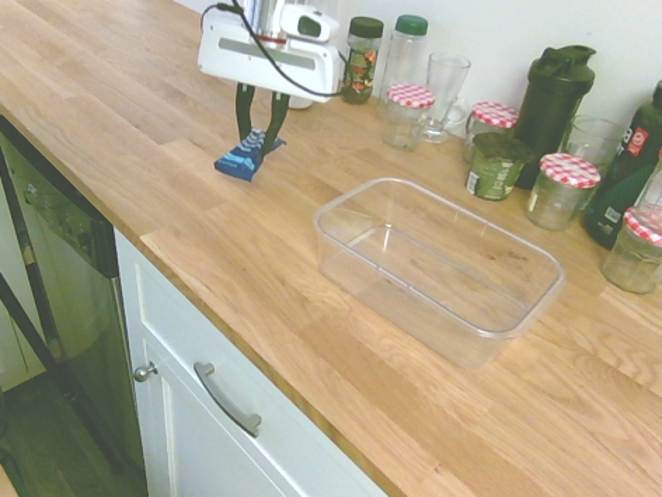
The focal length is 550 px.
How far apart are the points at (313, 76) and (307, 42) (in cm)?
4.4
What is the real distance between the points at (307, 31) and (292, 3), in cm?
3.8
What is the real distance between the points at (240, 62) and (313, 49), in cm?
10.7
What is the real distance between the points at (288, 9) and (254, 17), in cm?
4.5
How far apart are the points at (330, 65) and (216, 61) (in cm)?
16.4
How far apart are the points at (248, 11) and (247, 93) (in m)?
0.11
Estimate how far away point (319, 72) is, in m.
0.72
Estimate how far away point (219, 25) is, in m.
0.74
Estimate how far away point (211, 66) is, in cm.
76.4
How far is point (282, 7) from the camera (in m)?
0.68
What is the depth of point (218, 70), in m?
0.76
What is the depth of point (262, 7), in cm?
68.5
